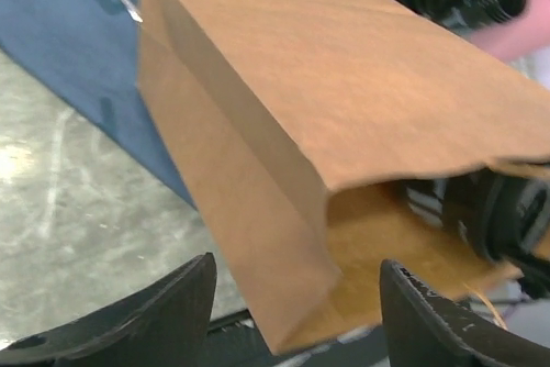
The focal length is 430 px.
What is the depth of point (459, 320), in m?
0.091
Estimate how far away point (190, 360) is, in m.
0.121
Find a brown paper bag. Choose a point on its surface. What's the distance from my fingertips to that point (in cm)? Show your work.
Where the fingertips would meet: at (296, 265), depth ≈ 14.9 cm
Brown paper bag: at (296, 95), depth ≈ 21.1 cm
Ahead = object depth - fingertip depth = 21.1 - 14.9 = 6.2 cm
Right of the fingertips ≈ -0.2 cm
Down from the fingertips ≈ -7.6 cm
Total distance = √(ahead² + right² + down²) = √(6.2² + (-0.2)² + (-7.6)²) = 9.8 cm
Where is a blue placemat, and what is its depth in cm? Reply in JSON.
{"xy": [57, 21], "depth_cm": 37.3}
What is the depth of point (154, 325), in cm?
9.4
